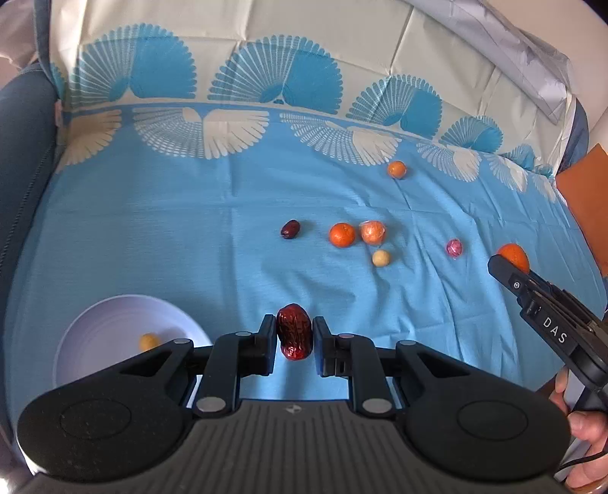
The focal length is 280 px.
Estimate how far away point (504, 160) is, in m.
0.716
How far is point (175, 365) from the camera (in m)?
0.078
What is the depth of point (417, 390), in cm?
6.9
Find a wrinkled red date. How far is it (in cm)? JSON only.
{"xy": [293, 331], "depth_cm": 13.8}
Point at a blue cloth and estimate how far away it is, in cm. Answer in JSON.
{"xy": [152, 236], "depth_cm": 35.0}
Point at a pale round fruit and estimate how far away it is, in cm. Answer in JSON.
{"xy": [381, 257], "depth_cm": 39.8}
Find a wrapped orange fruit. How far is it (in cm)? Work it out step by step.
Location: (372, 232)
Edge pixels: (359, 233), (385, 233)
Apparent size = 385 - 359 = 26 px
Real size ≈ 4.0 cm
Distance = focal length × real size / apparent size = 280 × 4.0 / 26 = 43.1 cm
